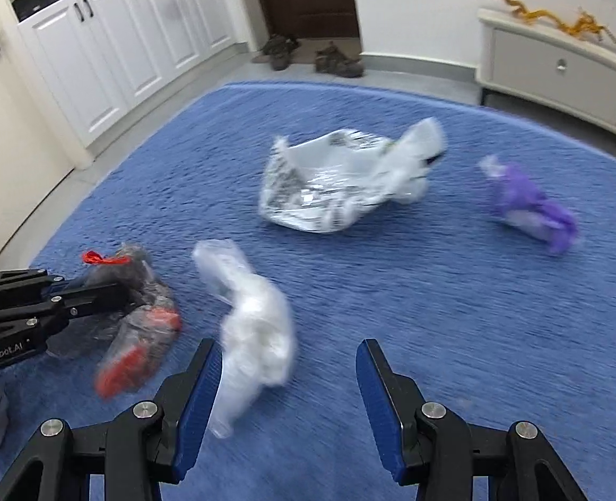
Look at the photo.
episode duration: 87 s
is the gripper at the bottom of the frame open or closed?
open
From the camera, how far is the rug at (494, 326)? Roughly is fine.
Roughly 149 millimeters.
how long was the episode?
87 s
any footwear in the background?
Yes, there are shoes on the floor near the door.
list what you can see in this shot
crumpled wrappers and plastic bags, blue rug, shoes, cabinets, door, gripper parts
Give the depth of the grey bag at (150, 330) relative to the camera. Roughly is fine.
Approximately 160 millimeters.
